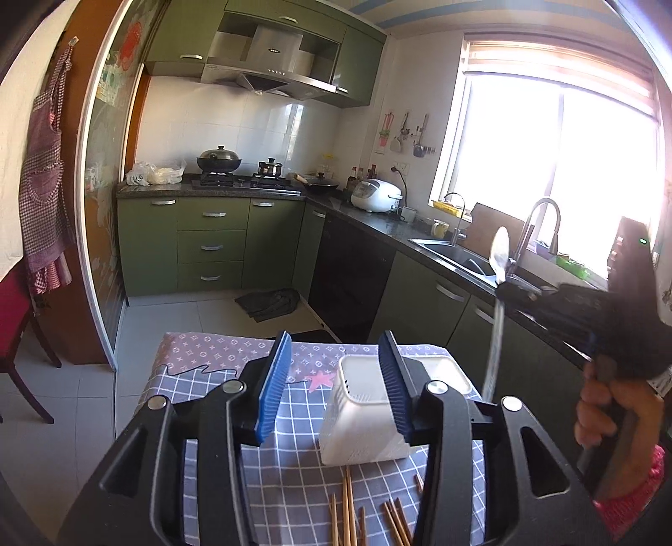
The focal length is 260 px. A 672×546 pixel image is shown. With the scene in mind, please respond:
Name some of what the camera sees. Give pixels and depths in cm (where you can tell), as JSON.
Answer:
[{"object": "checked tablecloth", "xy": [290, 470], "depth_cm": 25.1}, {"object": "white holder", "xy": [370, 413], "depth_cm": 20.7}, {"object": "wooden chopsticks", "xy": [348, 512]}]

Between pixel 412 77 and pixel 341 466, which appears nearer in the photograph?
pixel 341 466

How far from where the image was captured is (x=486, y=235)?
121.0 cm

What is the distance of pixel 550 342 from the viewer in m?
0.563

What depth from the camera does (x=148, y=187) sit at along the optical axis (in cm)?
120.3

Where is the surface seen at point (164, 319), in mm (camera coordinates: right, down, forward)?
(-1093, 283, 1394)

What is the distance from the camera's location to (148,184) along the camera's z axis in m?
1.272

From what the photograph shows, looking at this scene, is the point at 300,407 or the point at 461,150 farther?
the point at 461,150

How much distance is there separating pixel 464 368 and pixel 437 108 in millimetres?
1590

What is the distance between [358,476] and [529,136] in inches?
66.82

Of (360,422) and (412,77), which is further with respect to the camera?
(412,77)

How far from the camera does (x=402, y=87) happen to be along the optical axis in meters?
1.571

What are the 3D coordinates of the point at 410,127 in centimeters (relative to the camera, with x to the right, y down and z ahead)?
(55.1, -107.2, 159.1)

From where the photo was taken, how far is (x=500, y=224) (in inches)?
45.81

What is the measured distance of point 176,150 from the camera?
1511 mm

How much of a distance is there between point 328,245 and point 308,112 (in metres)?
1.317

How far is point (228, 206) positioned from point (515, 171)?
5.710 ft

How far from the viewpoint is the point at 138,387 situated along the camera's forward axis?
0.899m
